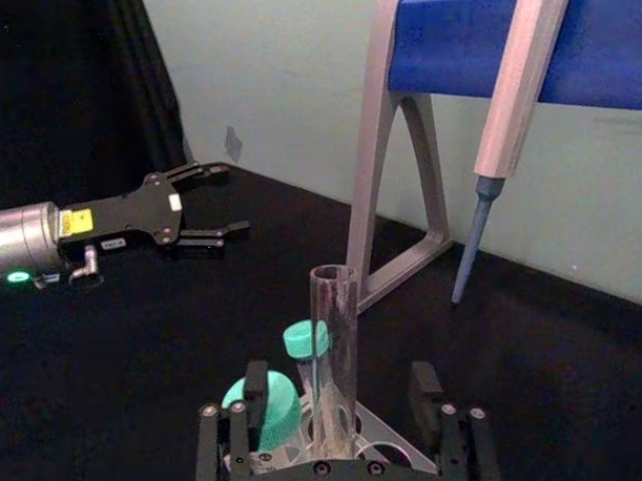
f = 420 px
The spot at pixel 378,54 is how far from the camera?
It's roughly 13.0 inches from the lens.
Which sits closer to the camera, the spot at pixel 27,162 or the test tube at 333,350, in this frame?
The test tube at 333,350 is closer to the camera.
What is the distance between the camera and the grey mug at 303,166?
I can't see the grey mug here.
